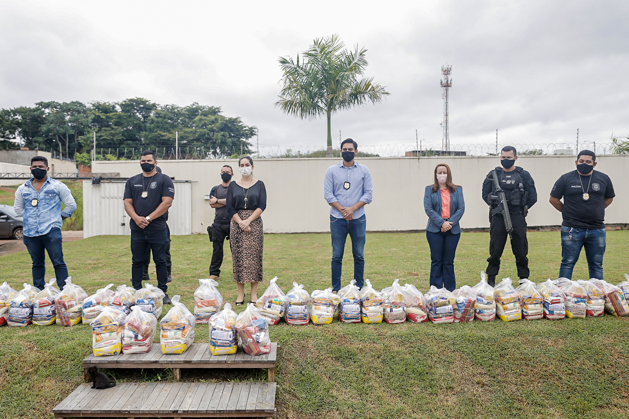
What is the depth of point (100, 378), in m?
3.094
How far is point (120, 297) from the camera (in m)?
4.090
